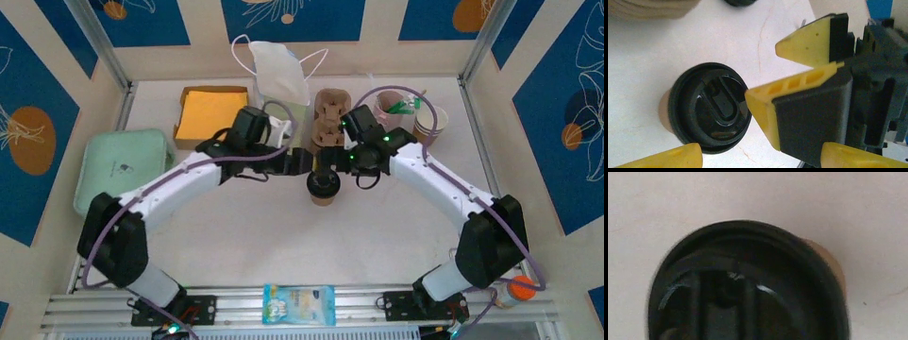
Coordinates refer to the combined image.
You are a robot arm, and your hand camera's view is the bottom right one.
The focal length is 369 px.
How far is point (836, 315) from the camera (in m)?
0.14
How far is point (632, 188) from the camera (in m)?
0.27
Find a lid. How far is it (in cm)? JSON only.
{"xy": [747, 328], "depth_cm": 13.3}
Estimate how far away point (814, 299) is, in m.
0.13
